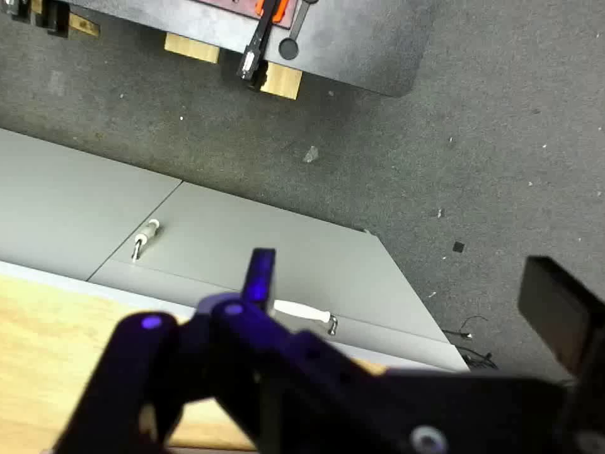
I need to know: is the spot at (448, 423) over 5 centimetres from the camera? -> yes
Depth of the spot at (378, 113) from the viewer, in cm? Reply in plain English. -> The depth of the spot at (378, 113) is 118 centimetres.
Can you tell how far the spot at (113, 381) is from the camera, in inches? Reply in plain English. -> From the viewpoint of this photo, the spot at (113, 381) is 4 inches away.
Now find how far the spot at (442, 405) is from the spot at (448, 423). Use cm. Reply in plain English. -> The vector from the spot at (448, 423) to the spot at (442, 405) has a length of 1 centimetre.
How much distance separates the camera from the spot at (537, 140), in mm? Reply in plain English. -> The camera is separated from the spot at (537, 140) by 1232 millimetres.
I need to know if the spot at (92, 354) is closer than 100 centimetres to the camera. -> yes
